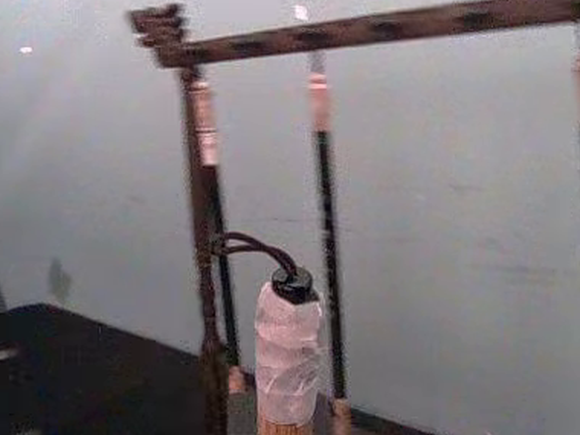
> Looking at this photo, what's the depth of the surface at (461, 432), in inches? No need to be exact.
20 in
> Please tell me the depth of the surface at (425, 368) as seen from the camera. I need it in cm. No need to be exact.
52 cm
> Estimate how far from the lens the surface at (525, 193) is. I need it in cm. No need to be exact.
43 cm
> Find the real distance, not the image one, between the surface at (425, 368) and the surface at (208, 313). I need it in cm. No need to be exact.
21 cm
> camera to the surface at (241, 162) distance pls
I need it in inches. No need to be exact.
23 in
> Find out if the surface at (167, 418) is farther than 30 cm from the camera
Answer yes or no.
Yes
